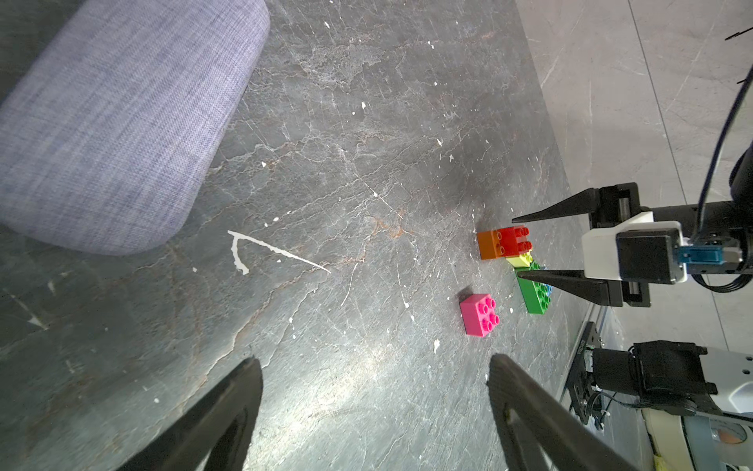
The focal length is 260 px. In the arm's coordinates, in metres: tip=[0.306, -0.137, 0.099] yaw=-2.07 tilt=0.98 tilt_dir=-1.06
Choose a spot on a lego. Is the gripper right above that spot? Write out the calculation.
Lego: pixel (477, 308)
Going straight down, the gripper lands at: (288, 350)
Offset right in the picture ≈ 0.184 m
Offset up in the picture ≈ 0.024 m
Picture right, in the arm's axes = (cos(yaw), sin(yaw)) = (cos(-2.07), sin(-2.07)) = (-0.479, -0.878)
Picture up, in the arm's axes = (-sin(yaw), cos(yaw)) = (0.878, -0.479)
Move = offset right × picture right + offset up × picture up = 0.184 × (-0.479, -0.878) + 0.024 × (0.878, -0.479) = (-0.067, -0.173) m
Goal = tip + move = (0.306, -0.137) + (-0.067, -0.173) = (0.239, -0.310) m
Length of the move = √((-0.067)² + (-0.173)²) = 0.186 m
Lined up (within 0.02 m)? 0.186 ≥ 0.02, so no
